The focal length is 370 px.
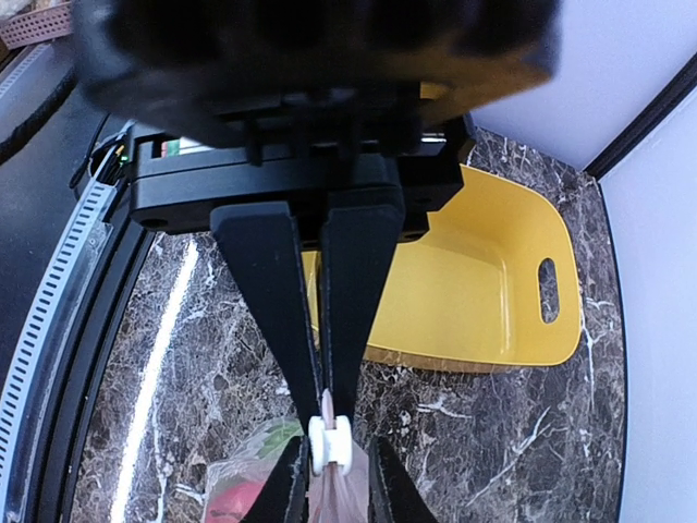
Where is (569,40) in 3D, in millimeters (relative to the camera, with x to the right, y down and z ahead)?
(375, -360, 452)

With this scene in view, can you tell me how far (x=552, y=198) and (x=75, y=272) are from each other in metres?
0.72

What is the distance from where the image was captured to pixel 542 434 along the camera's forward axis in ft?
1.29

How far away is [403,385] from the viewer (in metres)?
0.39

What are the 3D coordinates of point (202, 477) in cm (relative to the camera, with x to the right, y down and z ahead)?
(-13.7, 21.6, 31.5)

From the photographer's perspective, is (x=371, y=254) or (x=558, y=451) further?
(x=558, y=451)

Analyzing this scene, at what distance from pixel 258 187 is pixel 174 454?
348 millimetres

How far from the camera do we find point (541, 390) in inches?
16.47

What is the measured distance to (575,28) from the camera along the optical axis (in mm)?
428

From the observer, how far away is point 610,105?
0.53 metres

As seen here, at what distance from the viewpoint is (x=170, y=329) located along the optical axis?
0.37 metres

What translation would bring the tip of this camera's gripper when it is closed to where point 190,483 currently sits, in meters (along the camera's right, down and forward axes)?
(-0.149, 0.170, 0.217)

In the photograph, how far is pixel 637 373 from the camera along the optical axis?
45.1cm

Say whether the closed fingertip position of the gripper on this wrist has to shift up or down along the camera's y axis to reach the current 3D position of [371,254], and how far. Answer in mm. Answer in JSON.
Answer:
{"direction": "up", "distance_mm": 54}

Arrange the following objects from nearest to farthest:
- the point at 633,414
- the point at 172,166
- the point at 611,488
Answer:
the point at 172,166, the point at 611,488, the point at 633,414

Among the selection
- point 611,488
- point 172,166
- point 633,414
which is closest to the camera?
point 172,166

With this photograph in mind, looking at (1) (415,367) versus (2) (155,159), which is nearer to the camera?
(2) (155,159)

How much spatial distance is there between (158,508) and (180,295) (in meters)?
0.23

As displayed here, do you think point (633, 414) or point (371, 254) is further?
point (633, 414)

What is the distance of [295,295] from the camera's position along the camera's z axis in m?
0.09

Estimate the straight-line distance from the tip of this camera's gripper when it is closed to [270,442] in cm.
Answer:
29.1

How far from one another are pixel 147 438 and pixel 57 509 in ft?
0.49

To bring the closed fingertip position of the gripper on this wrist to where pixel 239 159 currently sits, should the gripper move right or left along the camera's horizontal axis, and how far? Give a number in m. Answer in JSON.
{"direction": "left", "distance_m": 0.024}

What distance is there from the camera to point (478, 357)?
1.372 feet

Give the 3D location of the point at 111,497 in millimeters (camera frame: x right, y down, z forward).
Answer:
(-234, 242, 283)

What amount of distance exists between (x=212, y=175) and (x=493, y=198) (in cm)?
40.2

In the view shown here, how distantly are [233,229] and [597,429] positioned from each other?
56.5 centimetres
